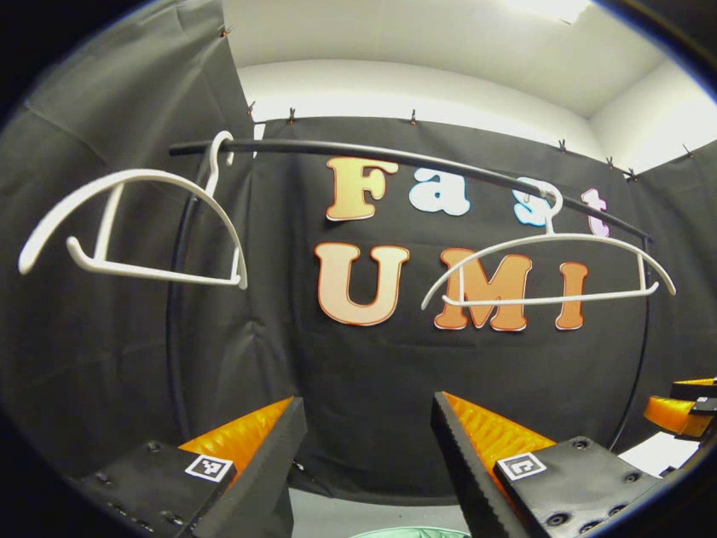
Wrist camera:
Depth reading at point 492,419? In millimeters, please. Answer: The scene depth at point 492,419 is 100 millimetres.
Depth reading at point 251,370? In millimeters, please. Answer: The scene depth at point 251,370 is 861 millimetres.
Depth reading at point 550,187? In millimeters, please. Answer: The scene depth at point 550,187 is 300 millimetres.
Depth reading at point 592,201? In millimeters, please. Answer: The scene depth at point 592,201 is 888 millimetres.
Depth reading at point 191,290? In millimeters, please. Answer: The scene depth at point 191,290 is 638 millimetres.
